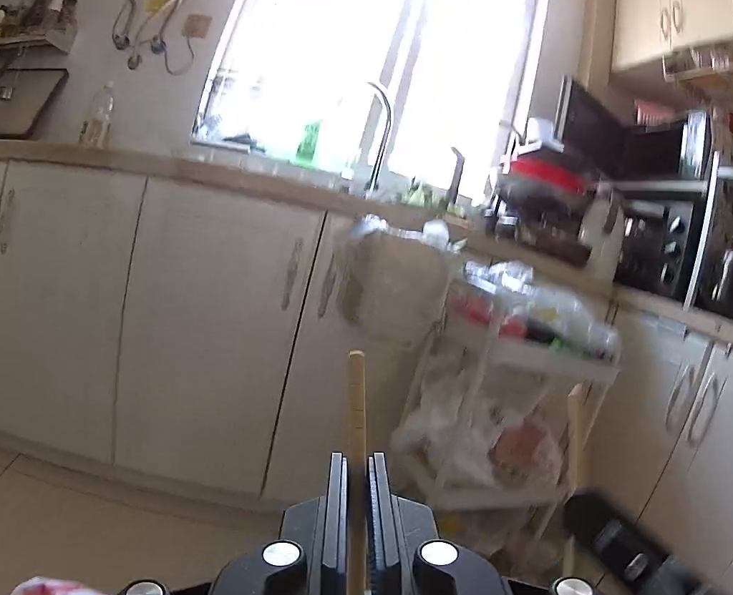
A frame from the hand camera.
| farther item, the point at (664, 563) vs the point at (30, 66) | The point at (30, 66) |
| camera-nearest of the point at (127, 62) and the point at (611, 441) | The point at (611, 441) |
| straight-line distance the point at (664, 563) to the point at (327, 85) | 61.8 in |
| farther object (the point at (111, 239) | the point at (483, 74)) | The point at (483, 74) |
| camera range to the point at (327, 85) | 55.3 in |
